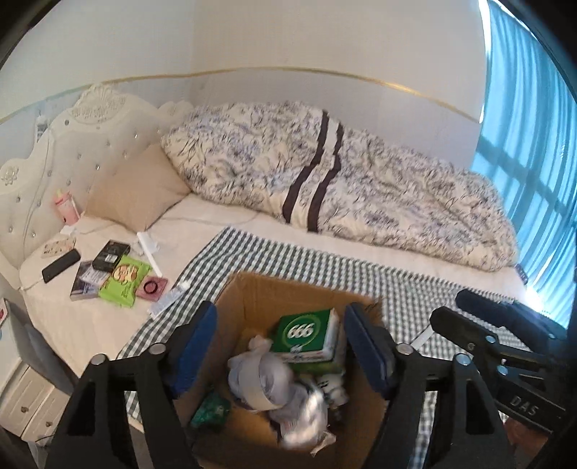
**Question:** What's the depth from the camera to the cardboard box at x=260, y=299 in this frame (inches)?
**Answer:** 13.7

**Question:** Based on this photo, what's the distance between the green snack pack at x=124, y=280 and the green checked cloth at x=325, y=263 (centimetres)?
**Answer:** 50.5

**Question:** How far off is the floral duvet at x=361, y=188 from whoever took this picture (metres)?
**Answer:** 0.814

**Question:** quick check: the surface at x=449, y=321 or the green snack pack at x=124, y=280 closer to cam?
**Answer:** surface at x=449, y=321

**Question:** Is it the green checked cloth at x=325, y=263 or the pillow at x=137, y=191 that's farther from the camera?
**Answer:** pillow

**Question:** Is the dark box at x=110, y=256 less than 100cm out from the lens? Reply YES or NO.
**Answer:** YES

